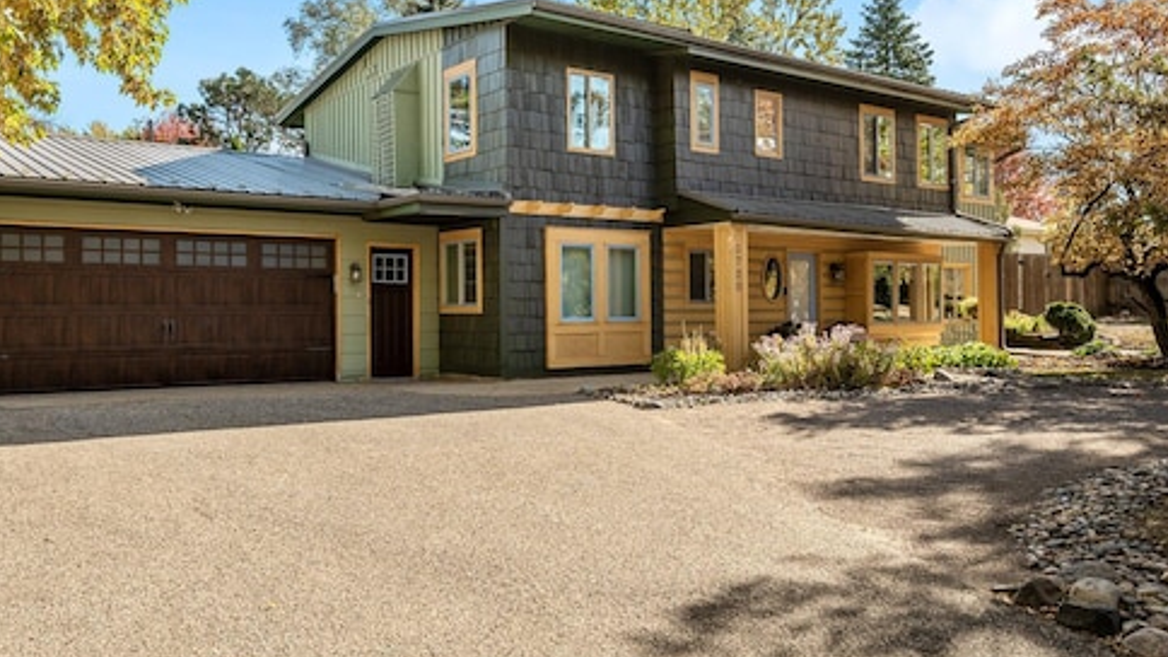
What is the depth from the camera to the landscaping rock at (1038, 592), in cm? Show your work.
Opposite edges: (1013, 596), (1063, 590)
Actual size parallel to the image plane ≈ 23.5 cm
Size in the image = √((1063 - 1013)² + (596 - 590)²) = 50 px
Focal length ≈ 900 px
Depth = focal length × actual size / size in the image = 900 × 23.5 / 50 = 423.0 cm
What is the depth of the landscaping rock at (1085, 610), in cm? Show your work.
Opposite edges: (1057, 609), (1121, 609)
Actual size parallel to the image plane ≈ 27.9 cm
Size in the image = 1121 - 1057 = 64 px
Depth = focal length × actual size / size in the image = 900 × 27.9 / 64 = 392.3 cm
